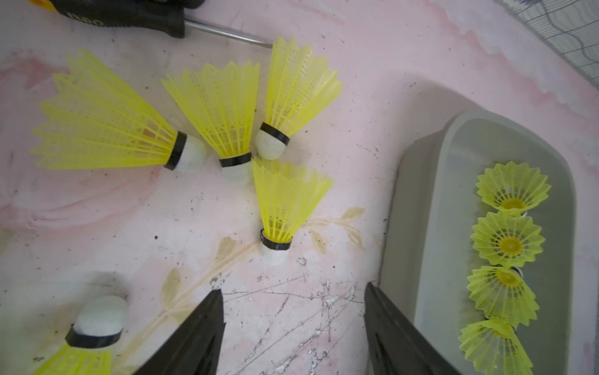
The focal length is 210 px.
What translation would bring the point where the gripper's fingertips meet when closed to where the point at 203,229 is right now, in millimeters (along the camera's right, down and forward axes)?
(-73, -16, 72)

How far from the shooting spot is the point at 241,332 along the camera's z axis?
0.176 m

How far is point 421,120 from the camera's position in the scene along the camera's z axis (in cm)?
25.5

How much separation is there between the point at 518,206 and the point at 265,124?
12.75 inches

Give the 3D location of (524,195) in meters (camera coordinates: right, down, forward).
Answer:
(0.279, 0.015, 0.255)

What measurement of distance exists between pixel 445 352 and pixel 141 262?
0.349 meters

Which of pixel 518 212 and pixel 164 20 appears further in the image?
pixel 518 212

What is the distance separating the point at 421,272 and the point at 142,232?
0.699ft

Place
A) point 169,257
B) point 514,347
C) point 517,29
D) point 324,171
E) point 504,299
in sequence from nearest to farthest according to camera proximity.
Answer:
point 169,257 → point 324,171 → point 514,347 → point 504,299 → point 517,29

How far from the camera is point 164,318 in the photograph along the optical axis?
0.157m

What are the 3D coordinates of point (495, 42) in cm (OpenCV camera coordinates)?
(30.1, -19.6, 31.4)

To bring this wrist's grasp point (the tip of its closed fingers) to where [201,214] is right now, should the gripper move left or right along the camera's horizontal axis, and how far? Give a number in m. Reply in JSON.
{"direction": "left", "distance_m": 0.074}

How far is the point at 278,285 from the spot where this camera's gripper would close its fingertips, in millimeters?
101

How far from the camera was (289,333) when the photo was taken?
19.1cm

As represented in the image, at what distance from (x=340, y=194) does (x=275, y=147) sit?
0.085 meters

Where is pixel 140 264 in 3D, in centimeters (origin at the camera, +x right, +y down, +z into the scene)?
(-11.2, 5.5, 15.2)

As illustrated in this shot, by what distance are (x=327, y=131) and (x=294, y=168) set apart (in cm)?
5.2

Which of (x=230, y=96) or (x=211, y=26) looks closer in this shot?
(x=230, y=96)

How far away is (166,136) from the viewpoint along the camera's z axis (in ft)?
0.453

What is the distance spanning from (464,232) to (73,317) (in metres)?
0.395

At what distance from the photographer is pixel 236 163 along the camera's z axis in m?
0.152

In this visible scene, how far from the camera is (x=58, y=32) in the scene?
13.8 centimetres

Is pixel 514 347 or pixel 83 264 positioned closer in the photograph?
pixel 83 264

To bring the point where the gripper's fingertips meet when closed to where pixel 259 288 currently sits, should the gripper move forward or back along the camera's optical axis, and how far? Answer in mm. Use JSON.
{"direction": "forward", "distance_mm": 87}

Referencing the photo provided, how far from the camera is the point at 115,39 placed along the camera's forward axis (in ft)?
0.486

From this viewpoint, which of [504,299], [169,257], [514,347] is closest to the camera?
[169,257]

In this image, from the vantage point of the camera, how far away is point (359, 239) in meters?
0.219
